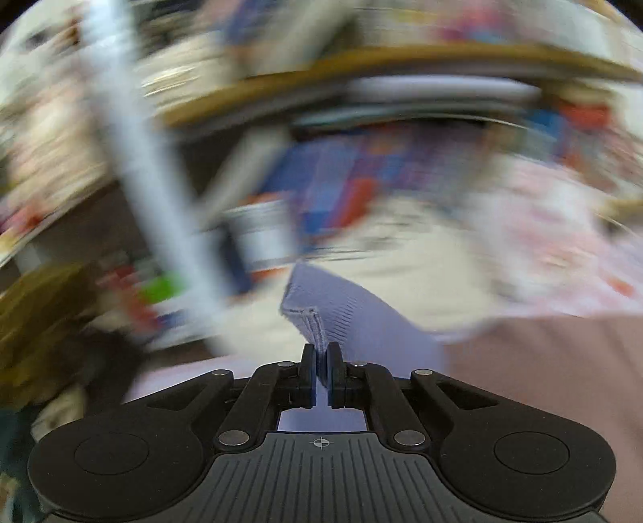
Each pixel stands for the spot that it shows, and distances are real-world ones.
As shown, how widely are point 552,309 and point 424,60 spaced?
349mm

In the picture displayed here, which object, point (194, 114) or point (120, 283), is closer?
point (194, 114)

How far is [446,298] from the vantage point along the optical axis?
1.113 feet

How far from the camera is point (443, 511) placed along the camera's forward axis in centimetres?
3.7

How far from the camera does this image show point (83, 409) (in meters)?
0.30

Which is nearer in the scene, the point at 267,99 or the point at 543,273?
the point at 543,273

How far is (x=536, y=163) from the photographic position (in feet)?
0.89

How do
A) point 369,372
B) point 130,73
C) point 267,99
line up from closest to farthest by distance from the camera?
point 369,372 < point 130,73 < point 267,99

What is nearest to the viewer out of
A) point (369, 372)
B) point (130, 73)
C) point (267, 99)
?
point (369, 372)

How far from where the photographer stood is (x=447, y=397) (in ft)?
0.25

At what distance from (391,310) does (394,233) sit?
0.699 feet

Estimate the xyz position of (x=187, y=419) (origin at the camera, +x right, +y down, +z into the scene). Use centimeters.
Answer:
(-3.4, 3.5, 6.3)

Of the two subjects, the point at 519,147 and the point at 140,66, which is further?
the point at 519,147

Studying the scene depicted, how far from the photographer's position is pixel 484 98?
297 mm

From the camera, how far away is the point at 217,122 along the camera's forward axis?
15.11 inches

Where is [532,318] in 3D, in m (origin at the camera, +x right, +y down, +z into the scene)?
(0.235, 0.046, 0.275)

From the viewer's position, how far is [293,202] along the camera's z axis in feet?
1.35

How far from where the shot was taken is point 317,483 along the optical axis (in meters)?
0.05

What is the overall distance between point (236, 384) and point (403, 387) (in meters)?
0.05

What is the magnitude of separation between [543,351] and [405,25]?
442 mm

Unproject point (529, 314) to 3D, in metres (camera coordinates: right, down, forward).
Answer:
(0.255, 0.046, 0.305)

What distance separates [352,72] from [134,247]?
0.56m

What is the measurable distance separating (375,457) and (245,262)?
15.38 inches
